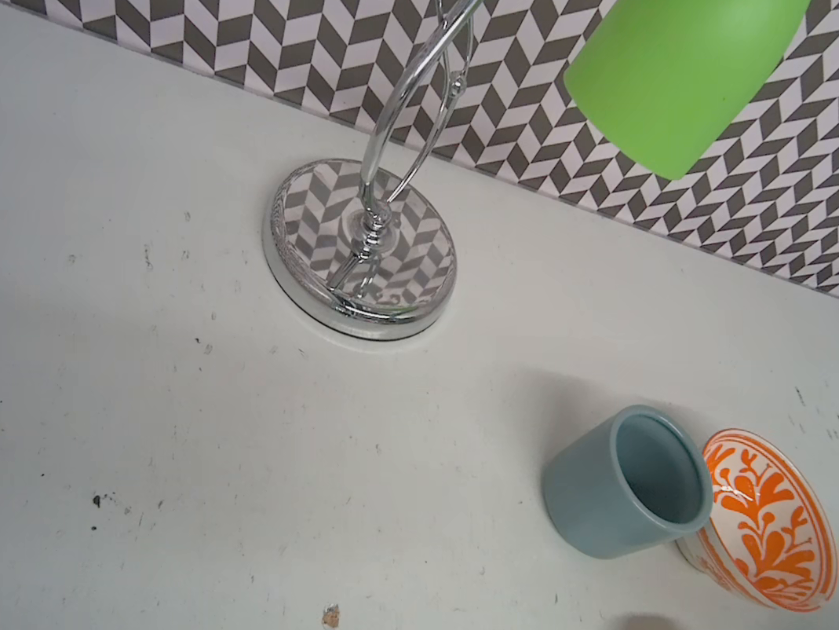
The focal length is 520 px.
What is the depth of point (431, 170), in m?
0.48
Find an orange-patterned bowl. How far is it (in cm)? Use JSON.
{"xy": [762, 547], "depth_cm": 38.7}
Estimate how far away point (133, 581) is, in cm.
25.3
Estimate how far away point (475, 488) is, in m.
0.35
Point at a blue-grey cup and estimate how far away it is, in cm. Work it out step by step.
Location: (626, 488)
Endpoints: (558, 532), (695, 448)
Span in the image = sqrt((695 - 558)**2 + (532 - 448)**2) = 161 px
Real span ~ 9.8 cm
Distance = focal length * real span / span in the image = 520 * 9.8 / 161 = 31.7 cm
